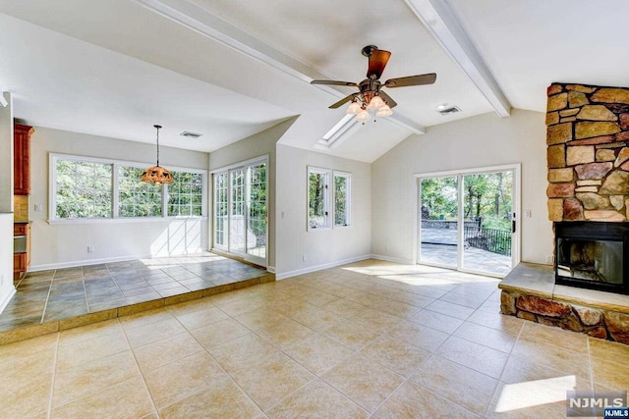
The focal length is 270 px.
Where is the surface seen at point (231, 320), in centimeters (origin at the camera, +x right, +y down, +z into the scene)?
(-98, 131, 318)

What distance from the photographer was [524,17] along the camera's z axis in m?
2.23

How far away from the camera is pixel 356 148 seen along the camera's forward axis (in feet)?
19.7

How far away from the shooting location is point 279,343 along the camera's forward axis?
104 inches

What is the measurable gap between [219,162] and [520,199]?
635cm

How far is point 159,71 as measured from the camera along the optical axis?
3.07m

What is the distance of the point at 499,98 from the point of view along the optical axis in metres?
4.00

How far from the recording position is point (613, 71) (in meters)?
2.84

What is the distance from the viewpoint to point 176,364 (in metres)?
2.30

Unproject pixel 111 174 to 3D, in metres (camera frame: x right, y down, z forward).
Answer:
(-4.35, -0.76, 5.77)

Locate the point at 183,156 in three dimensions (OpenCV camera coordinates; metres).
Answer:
(-3.27, -1.32, 6.70)

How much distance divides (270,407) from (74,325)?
261 centimetres

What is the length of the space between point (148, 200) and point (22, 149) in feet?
7.23

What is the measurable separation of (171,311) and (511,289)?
423cm

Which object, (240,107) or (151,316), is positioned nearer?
(151,316)

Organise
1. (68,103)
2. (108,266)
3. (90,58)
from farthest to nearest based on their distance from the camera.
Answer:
(108,266) > (68,103) > (90,58)

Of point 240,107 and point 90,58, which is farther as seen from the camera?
point 240,107

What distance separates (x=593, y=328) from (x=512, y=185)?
265 centimetres

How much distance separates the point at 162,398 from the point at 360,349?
1.63 metres

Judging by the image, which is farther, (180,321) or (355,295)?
(355,295)

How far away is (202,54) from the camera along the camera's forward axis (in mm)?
2779

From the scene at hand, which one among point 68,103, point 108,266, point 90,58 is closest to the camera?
point 90,58

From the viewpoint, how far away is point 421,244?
19.9 feet
